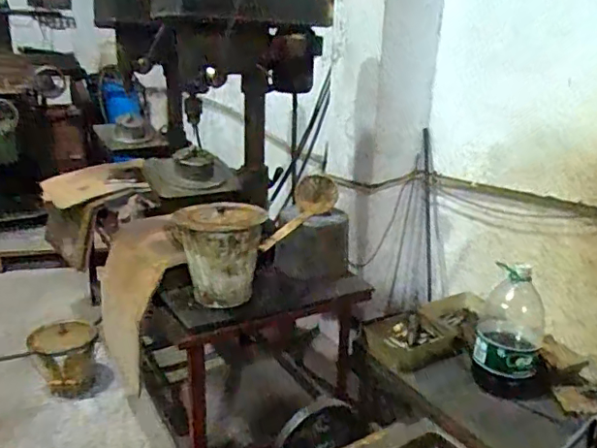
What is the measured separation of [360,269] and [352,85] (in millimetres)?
771

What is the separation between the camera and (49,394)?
7.281ft

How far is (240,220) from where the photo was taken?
147.8cm

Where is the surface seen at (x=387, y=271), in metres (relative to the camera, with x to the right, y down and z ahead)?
(0.376, 0.199, 2.287)

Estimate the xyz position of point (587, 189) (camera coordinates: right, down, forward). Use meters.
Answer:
(0.898, -0.107, 1.675)

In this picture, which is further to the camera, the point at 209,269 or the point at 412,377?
the point at 412,377

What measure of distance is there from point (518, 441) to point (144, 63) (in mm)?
1943

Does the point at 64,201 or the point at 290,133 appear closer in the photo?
the point at 64,201

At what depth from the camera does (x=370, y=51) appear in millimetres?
2068

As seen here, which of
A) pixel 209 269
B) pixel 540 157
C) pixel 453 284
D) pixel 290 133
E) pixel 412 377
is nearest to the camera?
pixel 209 269

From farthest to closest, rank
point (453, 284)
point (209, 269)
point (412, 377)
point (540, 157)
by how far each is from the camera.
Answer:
1. point (453, 284)
2. point (540, 157)
3. point (412, 377)
4. point (209, 269)

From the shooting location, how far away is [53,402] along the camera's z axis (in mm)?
2160

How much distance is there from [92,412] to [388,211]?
1.405 meters

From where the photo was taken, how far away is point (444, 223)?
2.173m

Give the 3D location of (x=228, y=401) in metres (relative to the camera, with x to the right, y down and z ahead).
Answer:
(-0.296, 0.749, 2.273)

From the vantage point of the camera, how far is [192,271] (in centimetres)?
151.8

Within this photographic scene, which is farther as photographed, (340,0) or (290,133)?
(290,133)

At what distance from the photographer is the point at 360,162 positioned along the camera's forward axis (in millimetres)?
2249

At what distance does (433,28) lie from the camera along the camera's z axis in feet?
6.730

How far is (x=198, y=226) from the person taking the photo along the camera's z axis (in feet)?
4.857

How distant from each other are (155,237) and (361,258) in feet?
3.005

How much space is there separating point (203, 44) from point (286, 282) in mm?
880

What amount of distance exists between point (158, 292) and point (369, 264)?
107.3 cm
